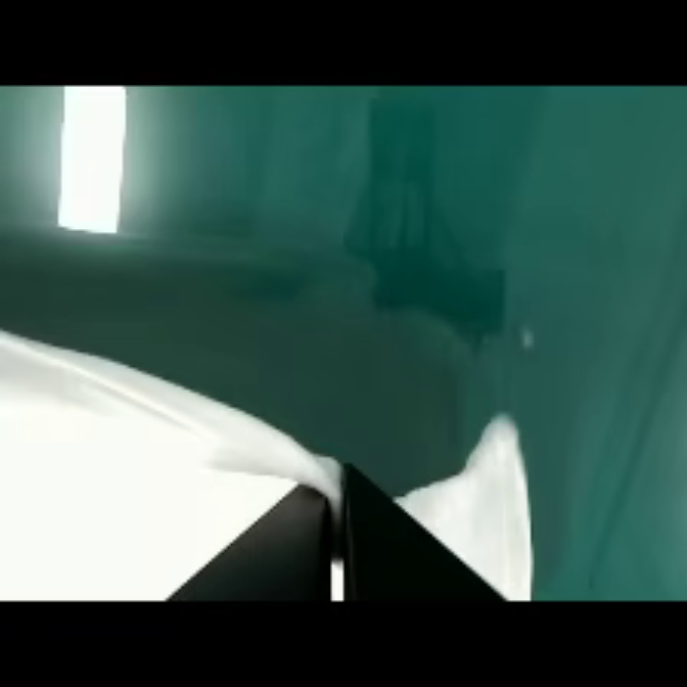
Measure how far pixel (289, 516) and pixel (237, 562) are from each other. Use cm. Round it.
2
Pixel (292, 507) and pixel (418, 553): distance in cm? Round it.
3
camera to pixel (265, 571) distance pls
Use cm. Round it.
11
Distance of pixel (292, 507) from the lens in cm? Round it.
14
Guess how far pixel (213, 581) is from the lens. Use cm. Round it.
11
